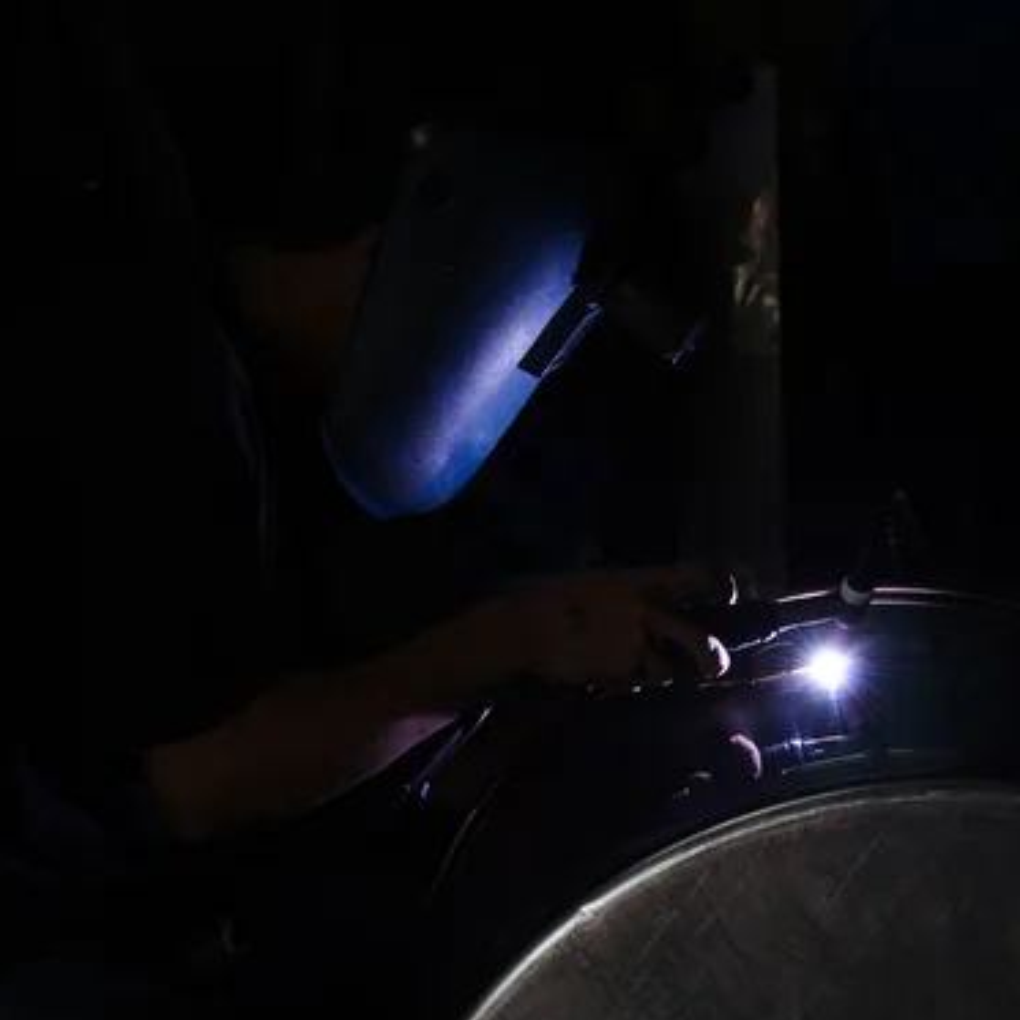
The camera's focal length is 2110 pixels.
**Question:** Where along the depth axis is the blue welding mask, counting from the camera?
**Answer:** approx. 4.9 feet

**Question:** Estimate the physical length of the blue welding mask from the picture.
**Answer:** approx. 1.0 feet

